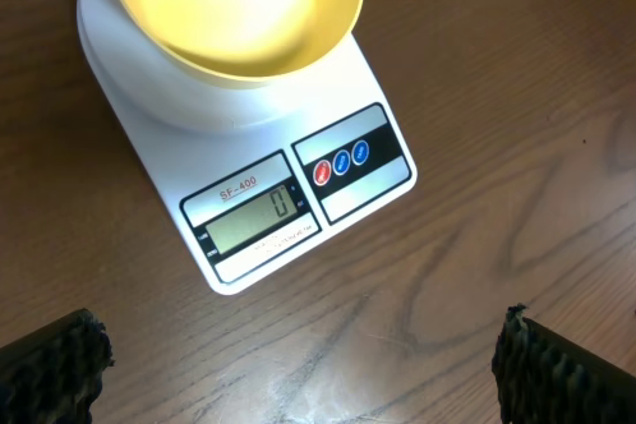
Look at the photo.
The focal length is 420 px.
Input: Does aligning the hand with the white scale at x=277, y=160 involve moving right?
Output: No.
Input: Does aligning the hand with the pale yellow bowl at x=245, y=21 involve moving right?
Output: No.
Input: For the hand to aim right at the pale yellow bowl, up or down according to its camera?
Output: Up.
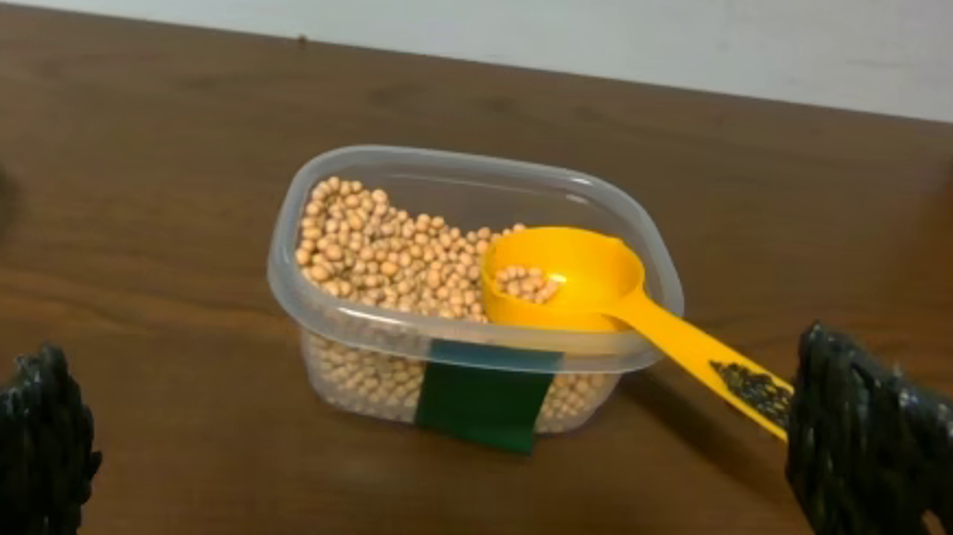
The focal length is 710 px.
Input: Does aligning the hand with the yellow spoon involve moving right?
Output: Yes.
